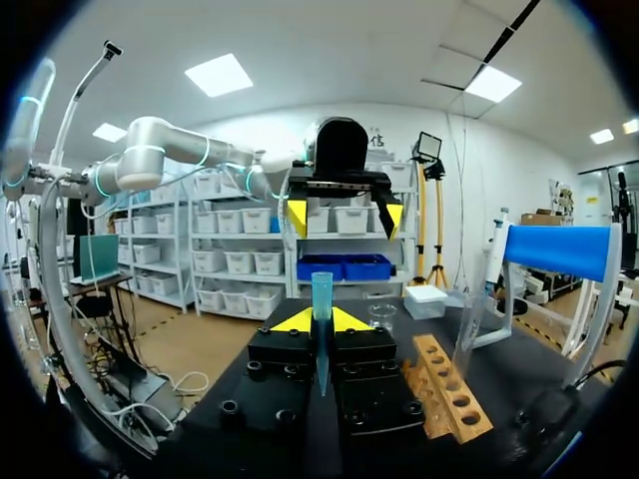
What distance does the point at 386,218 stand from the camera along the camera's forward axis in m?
0.225

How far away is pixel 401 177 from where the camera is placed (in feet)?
5.949

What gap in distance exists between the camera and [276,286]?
2234mm

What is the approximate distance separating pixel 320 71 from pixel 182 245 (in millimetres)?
2744

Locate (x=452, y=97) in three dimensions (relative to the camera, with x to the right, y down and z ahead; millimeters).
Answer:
(1611, -1708, 1852)

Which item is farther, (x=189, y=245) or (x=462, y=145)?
(x=462, y=145)

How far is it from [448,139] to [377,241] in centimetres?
169.8

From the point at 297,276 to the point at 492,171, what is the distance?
9.677ft

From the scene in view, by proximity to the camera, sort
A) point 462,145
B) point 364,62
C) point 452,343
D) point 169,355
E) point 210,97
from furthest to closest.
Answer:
1. point 462,145
2. point 210,97
3. point 364,62
4. point 169,355
5. point 452,343

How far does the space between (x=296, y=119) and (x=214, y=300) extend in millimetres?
2380

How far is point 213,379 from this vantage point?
3.397 feet

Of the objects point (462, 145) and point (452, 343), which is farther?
point (462, 145)

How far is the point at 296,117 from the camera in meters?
2.403

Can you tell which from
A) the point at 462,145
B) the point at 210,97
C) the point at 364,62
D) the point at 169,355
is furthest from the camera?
the point at 462,145

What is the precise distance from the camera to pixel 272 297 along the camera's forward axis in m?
1.979

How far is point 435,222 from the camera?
2.252 meters

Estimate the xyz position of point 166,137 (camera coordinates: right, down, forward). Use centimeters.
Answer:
(-40.9, -25.1, 39.0)

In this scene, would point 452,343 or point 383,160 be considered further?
point 383,160

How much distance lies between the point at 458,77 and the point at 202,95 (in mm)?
2984

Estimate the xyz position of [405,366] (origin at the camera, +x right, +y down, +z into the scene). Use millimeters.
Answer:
(120, 194, 246)

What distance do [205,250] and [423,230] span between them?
2209mm

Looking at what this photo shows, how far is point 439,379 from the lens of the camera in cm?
17.8

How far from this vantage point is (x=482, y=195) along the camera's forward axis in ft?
7.235
